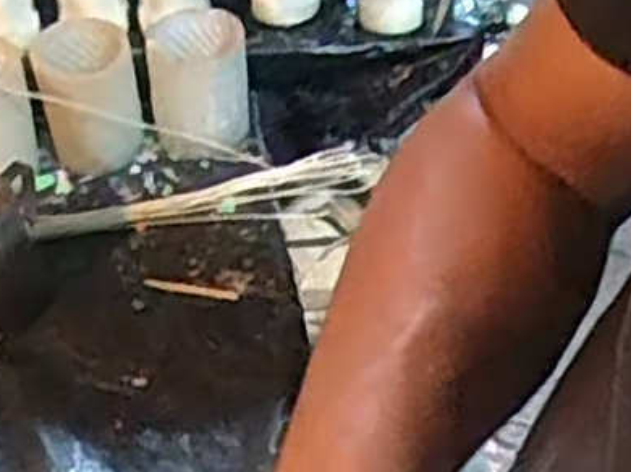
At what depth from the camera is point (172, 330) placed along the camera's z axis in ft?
2.885

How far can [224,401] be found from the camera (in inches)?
32.76

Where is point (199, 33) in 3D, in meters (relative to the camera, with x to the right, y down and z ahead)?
(-0.102, -0.179, 0.947)

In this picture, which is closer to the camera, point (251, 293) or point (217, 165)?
point (251, 293)

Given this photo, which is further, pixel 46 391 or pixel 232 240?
pixel 232 240

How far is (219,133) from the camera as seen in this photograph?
3.253 ft

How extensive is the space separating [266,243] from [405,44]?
26.0cm

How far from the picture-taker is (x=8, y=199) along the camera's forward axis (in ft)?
2.891

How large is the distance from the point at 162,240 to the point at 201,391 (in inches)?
6.35

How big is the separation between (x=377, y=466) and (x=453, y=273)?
0.083 m

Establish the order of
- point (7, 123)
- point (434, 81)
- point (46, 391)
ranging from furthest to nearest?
point (434, 81) > point (7, 123) > point (46, 391)

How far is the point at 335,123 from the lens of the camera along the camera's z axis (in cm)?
113.1

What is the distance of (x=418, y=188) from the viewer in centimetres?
42.3

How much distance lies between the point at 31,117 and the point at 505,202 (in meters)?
0.627

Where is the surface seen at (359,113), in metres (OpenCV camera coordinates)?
(0.046, -0.126, 1.122)

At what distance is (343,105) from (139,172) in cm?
23.8

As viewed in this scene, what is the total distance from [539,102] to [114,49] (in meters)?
0.609

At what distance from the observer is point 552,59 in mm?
397

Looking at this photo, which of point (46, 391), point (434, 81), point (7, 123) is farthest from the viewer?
point (434, 81)

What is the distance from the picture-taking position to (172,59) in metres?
0.940

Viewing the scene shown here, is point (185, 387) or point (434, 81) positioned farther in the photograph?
point (434, 81)

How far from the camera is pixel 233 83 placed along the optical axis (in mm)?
979

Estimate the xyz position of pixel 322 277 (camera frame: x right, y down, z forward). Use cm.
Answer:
(0.9, 5.1, 133.0)
